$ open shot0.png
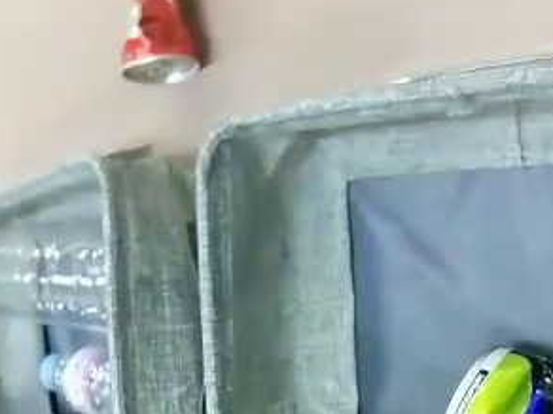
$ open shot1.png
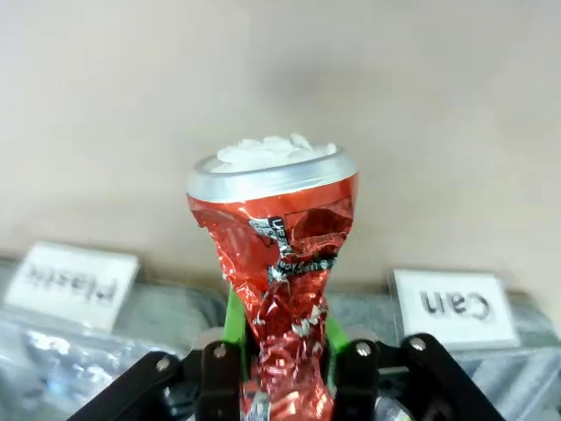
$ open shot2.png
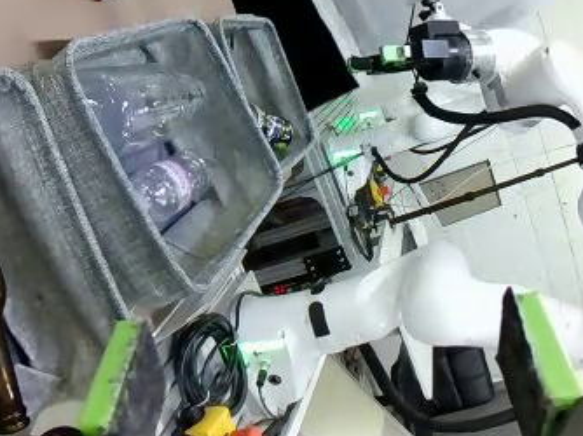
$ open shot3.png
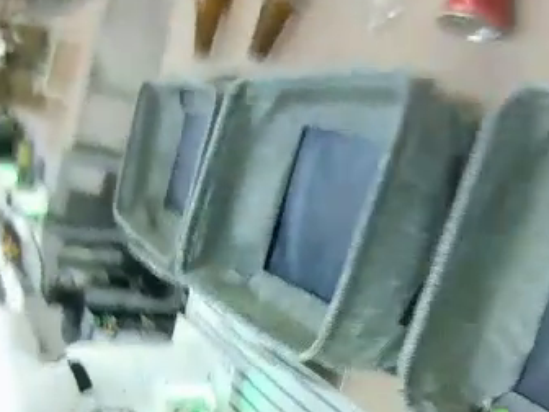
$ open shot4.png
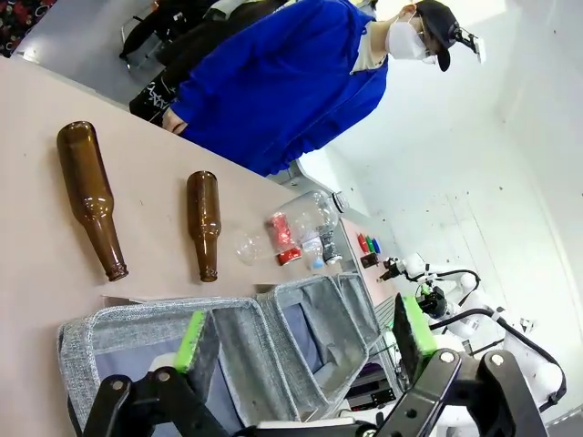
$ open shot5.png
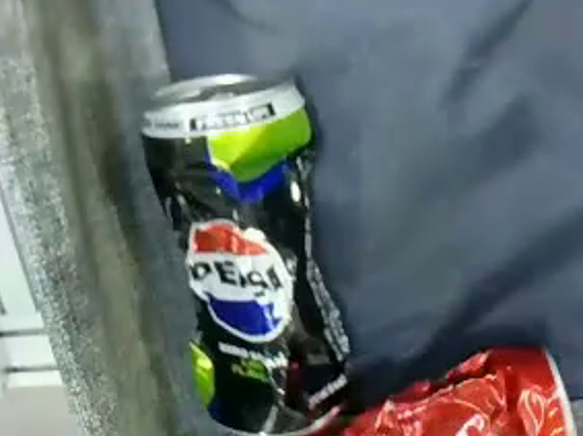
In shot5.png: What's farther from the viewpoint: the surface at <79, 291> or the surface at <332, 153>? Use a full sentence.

Of the surface at <79, 291> and the surface at <332, 153>, the one farther from the camera is the surface at <332, 153>.

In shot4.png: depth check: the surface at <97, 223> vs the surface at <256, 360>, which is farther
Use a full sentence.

Comparing how far the surface at <97, 223> and the surface at <256, 360> are from the camera, the farther is the surface at <256, 360>.

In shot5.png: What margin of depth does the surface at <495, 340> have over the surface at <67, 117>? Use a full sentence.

The surface at <495, 340> is more remote from the camera than the surface at <67, 117> by 4.6 centimetres.

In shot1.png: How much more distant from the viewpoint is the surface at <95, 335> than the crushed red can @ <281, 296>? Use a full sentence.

Measured from the camera, the surface at <95, 335> sits behind the crushed red can @ <281, 296> by 13.4 centimetres.

